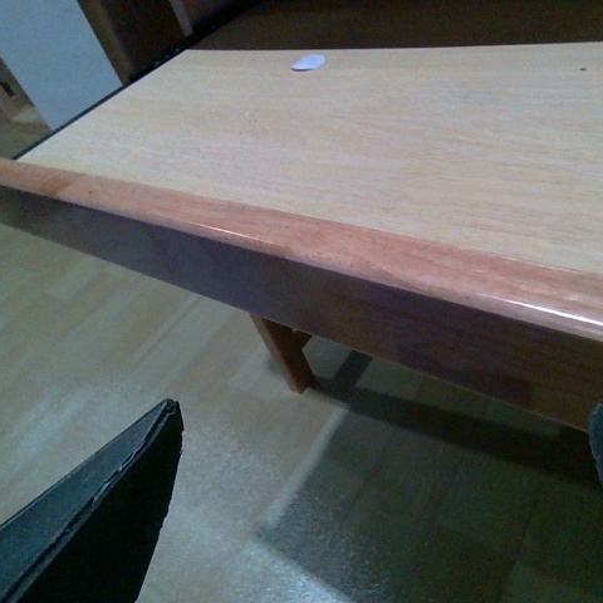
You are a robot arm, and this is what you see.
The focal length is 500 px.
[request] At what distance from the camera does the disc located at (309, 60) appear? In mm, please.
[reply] 345 mm
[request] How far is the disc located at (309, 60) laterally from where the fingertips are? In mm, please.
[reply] 31 mm left
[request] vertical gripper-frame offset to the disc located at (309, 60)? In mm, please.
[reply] 45 mm up
